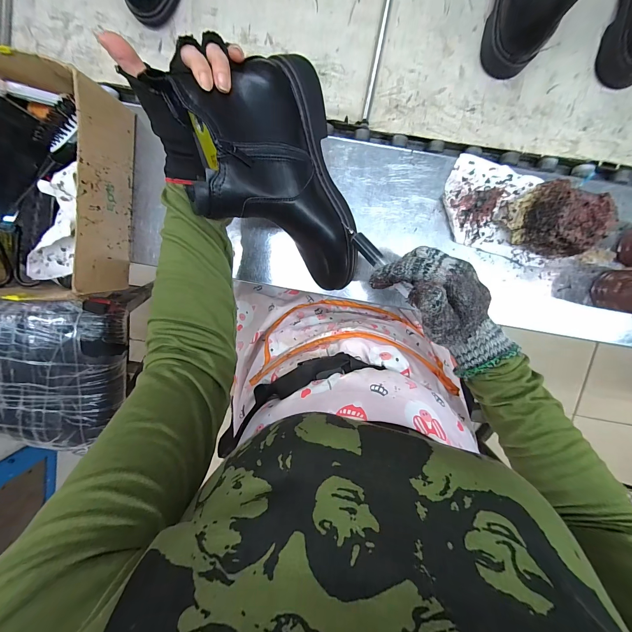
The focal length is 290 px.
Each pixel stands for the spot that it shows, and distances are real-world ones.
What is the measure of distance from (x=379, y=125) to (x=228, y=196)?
0.309 metres

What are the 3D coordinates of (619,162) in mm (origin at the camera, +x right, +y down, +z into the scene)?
(464, -234, 440)

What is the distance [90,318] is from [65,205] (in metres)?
0.237

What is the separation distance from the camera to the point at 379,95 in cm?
44.3

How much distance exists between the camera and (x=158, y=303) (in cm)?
29.1

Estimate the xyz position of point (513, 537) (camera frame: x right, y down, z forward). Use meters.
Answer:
(0.105, 0.118, 0.153)

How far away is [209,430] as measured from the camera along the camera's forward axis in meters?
0.249

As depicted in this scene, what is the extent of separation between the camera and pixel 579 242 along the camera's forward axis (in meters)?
0.356

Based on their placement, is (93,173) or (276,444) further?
(93,173)

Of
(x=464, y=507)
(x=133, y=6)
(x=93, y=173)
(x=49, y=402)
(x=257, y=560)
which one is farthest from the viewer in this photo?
(x=49, y=402)

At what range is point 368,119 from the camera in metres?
0.450

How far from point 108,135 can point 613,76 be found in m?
0.700

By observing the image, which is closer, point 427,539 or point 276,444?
point 427,539

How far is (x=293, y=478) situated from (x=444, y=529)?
0.278ft

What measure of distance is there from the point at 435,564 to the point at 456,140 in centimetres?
51.7

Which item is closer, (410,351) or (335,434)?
(335,434)

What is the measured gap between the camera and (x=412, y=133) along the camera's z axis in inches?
17.27

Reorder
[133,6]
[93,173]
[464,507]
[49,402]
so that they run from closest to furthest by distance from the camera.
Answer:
[464,507] → [93,173] → [133,6] → [49,402]

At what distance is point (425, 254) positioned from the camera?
0.308 meters

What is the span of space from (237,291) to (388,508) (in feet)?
1.357

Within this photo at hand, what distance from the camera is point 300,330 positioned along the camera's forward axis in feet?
1.372

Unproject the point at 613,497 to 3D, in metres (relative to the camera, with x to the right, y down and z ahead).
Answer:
(0.257, 0.156, 0.248)

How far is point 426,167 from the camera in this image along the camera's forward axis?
42.4 cm
